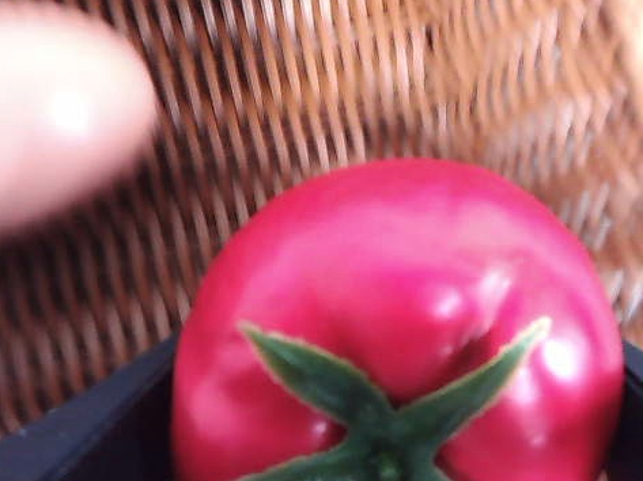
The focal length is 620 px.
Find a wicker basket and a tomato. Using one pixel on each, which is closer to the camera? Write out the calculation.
Wicker basket: at (491, 41), depth ≈ 16.1 cm
Tomato: at (396, 326), depth ≈ 8.8 cm
Compare the depths: 8.8 < 16.1
Closer to the camera: tomato
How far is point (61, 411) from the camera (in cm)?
8.9
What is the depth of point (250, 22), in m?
0.17
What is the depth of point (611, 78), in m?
0.14
